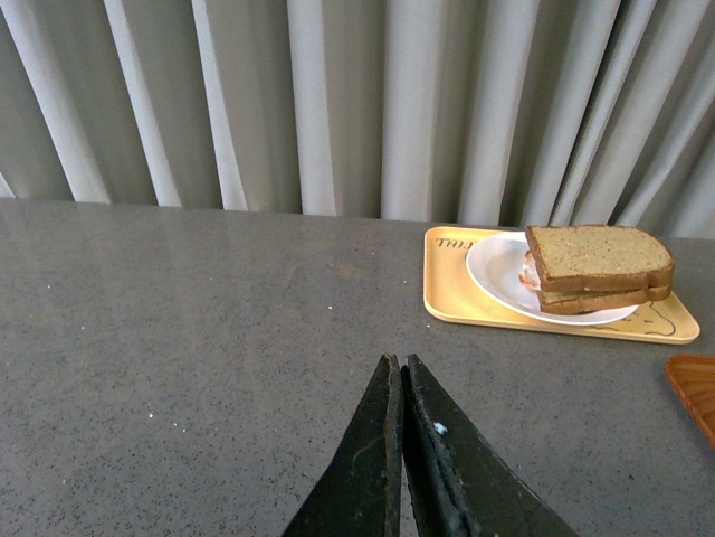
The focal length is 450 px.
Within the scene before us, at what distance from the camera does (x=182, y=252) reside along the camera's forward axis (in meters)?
0.64

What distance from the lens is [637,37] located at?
52.8cm

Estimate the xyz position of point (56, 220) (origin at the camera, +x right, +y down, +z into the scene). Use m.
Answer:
(-0.493, -0.089, 0.725)

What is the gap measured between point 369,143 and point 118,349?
1.480ft

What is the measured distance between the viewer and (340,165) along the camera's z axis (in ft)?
2.24

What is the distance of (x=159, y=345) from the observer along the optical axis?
0.47 meters

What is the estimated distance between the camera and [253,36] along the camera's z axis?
1.980 ft

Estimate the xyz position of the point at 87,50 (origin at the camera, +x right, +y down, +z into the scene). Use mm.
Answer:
(-397, -330, 650)

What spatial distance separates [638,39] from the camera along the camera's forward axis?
53.0cm

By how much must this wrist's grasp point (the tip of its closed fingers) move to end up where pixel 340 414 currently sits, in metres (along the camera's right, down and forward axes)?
(-0.024, 0.102, 0.293)

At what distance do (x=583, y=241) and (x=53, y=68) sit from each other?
0.76 meters

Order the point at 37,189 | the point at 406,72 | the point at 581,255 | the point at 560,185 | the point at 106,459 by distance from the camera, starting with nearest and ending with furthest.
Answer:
1. the point at 106,459
2. the point at 581,255
3. the point at 406,72
4. the point at 560,185
5. the point at 37,189

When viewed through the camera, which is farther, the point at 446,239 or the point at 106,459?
the point at 446,239

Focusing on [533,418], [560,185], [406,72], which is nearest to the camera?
[533,418]

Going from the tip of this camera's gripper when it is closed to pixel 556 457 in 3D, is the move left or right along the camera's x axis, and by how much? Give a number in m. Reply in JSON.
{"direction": "right", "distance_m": 0.153}

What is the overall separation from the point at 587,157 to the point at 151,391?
24.46 inches

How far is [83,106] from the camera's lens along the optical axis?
68.4 centimetres

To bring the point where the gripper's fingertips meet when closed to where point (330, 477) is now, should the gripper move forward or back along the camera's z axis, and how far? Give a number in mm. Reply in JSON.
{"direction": "back", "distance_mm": 37}

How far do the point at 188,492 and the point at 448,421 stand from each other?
321 mm

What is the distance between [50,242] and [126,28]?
0.33 m

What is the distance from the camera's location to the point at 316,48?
0.57 meters

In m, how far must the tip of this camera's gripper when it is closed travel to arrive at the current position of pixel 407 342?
0.38

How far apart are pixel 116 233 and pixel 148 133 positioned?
0.16 m

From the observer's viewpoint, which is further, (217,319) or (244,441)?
(217,319)

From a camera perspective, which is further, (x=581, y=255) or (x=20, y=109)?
(x=20, y=109)

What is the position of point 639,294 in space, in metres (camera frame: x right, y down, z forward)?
(0.300, 0.021, 0.470)

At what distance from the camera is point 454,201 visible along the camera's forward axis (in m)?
0.73
